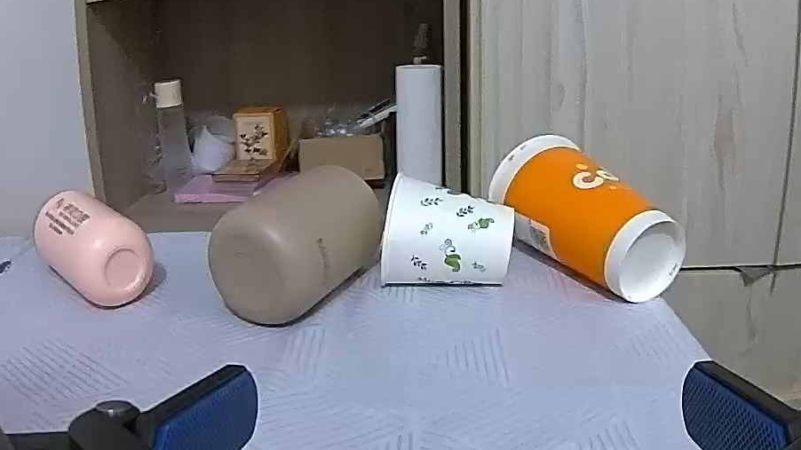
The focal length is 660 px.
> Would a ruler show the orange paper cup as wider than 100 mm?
Nope.
